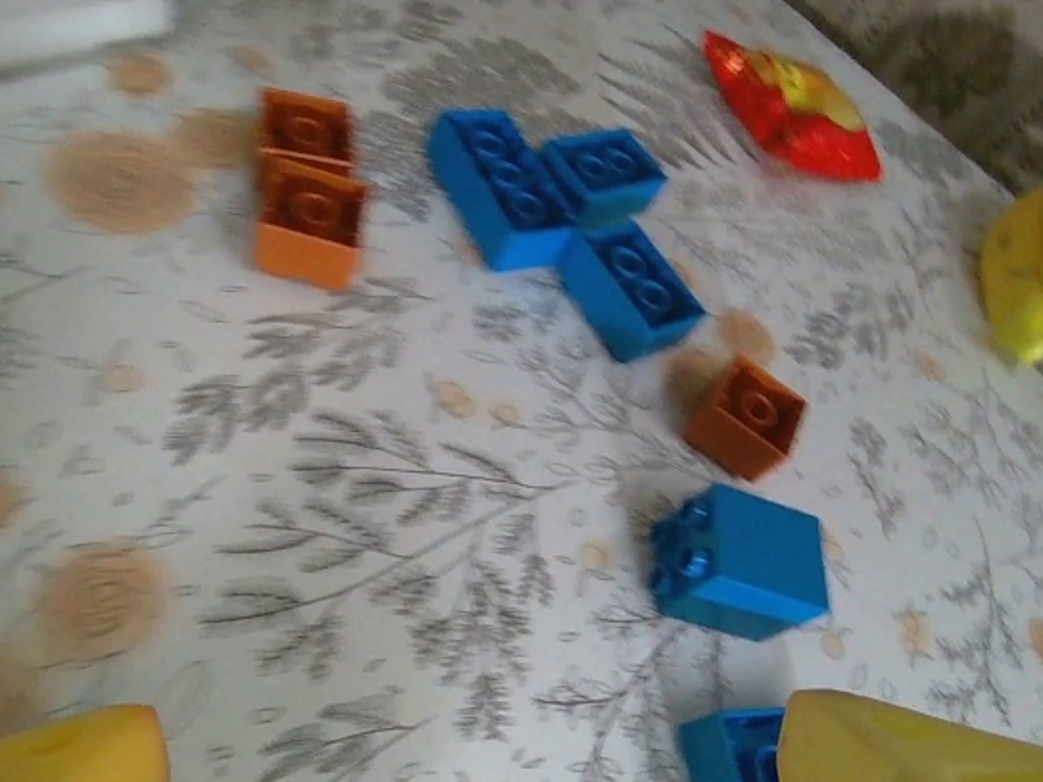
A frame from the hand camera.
Question: After the blue brick at pixel (496, 181) and the blue lego at pixel (740, 567) trade places, the blue brick at pixel (496, 181) ends up on which side of where it started in the image, left or right?
Answer: right

Question: If the image is covered over from the bottom upward, is the blue lego at pixel (740, 567) hidden before the blue brick at pixel (496, 181)?
Answer: yes

Question: To put a marker next to the blue lego at pixel (740, 567) on the side nearest the blue brick at pixel (496, 181), should it go on the left or right of the blue lego at pixel (740, 567) in the photo?
Answer: left

